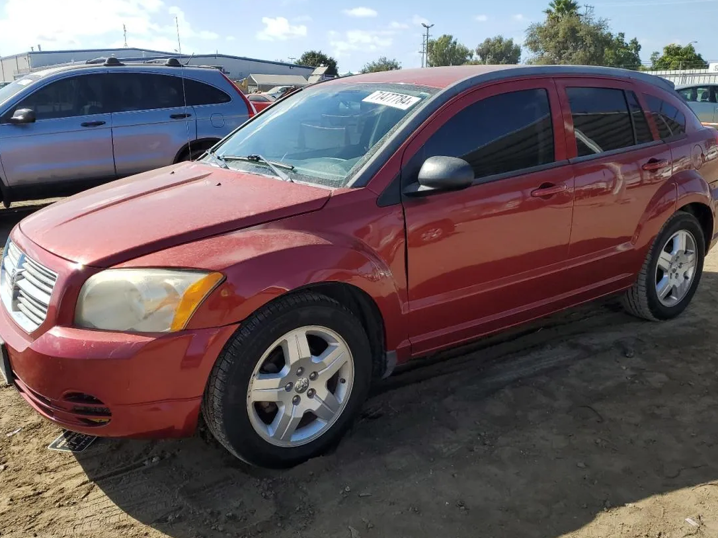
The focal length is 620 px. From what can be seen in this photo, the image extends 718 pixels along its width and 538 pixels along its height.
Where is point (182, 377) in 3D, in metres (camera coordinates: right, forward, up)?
(-0.69, 2.45, -0.42)

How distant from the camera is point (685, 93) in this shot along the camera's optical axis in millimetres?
17562

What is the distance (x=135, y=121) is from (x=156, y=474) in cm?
584

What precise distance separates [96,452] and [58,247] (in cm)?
101

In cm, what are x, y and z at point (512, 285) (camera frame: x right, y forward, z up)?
(86, 347, -9)

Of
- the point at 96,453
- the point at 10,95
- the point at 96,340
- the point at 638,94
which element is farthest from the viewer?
the point at 10,95

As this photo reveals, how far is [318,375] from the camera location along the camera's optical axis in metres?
2.79

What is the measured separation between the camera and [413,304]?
10.1 ft

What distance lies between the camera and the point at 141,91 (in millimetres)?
7766

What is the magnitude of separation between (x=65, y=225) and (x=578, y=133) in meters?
2.86

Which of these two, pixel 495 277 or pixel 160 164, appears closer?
pixel 495 277

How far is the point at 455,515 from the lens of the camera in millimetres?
2524

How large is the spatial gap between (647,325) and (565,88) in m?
1.88

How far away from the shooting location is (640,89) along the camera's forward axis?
4266 millimetres

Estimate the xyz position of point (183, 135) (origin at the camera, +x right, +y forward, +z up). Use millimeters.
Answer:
(-2193, 7848, 1673)

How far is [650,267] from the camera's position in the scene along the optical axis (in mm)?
4268

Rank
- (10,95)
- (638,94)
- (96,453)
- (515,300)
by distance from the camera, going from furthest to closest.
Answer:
(10,95), (638,94), (515,300), (96,453)

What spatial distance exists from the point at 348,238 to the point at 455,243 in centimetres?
64

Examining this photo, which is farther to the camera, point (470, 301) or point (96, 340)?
point (470, 301)

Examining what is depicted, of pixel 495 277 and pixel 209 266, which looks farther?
pixel 495 277

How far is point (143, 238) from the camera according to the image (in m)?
2.59

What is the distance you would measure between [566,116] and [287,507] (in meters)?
2.66

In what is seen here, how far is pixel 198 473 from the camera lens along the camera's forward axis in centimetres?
281
